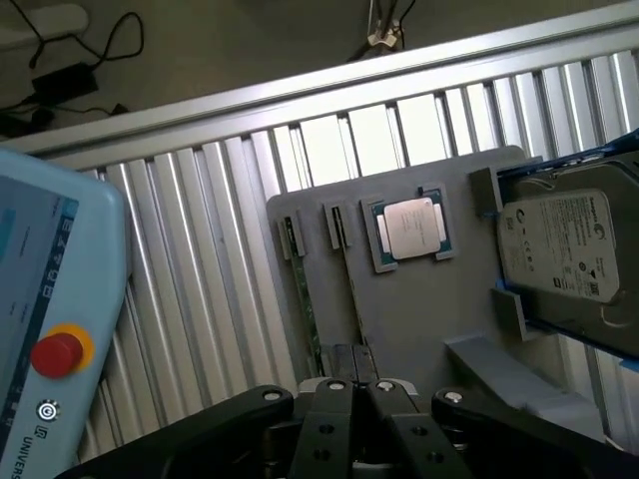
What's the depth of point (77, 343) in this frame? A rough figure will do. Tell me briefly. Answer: 0.28 meters or so.
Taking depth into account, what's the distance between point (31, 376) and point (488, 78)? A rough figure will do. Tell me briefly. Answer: They're about 0.42 meters apart.
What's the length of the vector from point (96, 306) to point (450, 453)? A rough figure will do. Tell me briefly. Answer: About 0.28 meters apart.
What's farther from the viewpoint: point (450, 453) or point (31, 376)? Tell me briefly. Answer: Point (31, 376) is farther.
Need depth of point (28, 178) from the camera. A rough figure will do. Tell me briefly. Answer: 0.28 meters, roughly.
